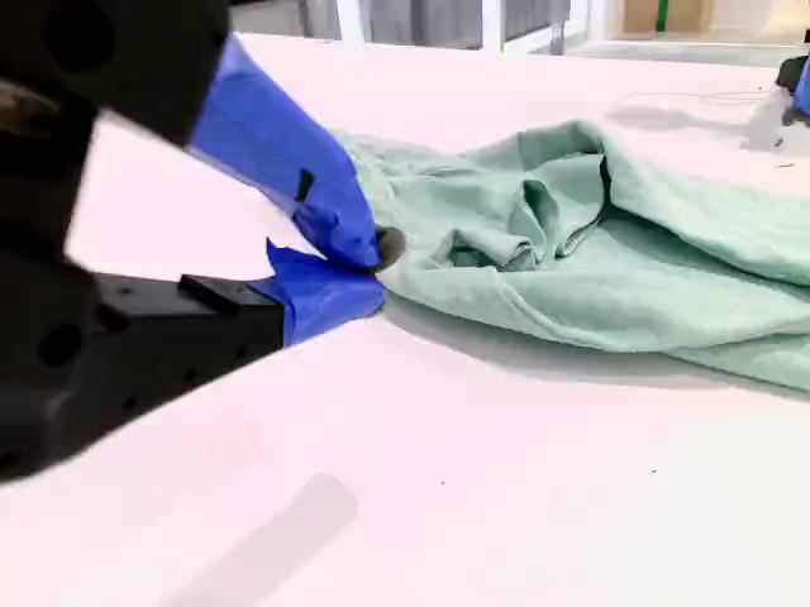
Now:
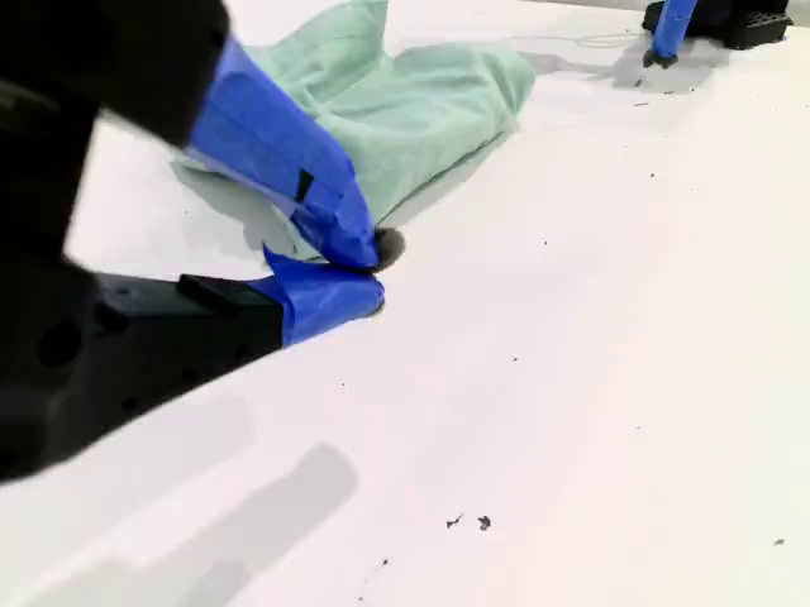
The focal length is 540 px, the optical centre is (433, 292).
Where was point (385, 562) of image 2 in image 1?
out of view
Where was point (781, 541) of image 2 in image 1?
out of view
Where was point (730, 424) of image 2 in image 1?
out of view
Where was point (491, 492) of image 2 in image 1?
out of view
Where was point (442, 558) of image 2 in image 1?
out of view
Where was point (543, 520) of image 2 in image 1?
out of view
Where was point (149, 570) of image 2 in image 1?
out of view
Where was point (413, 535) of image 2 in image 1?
out of view
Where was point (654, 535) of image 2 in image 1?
out of view
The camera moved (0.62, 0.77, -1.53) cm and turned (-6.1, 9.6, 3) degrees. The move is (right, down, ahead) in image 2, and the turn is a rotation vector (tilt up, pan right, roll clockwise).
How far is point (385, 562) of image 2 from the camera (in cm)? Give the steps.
In image 1: out of view, so can't triangulate
Depth ≈ 12.1 cm
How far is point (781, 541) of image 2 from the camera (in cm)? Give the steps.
In image 1: out of view, so can't triangulate
Depth ≈ 12.5 cm
